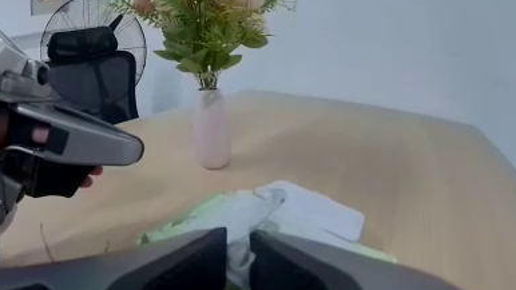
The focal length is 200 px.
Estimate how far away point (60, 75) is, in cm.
75.6
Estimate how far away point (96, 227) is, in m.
0.192
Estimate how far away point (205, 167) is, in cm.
31.9
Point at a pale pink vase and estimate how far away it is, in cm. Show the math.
Position in the image: (213, 135)
Endpoints: (211, 90), (211, 169)
Span in pixels = 169 - 90 = 79 px
True span: about 12.1 cm
Depth = focal length * true span / span in pixels = 200 * 12.1 / 79 = 30.6 cm
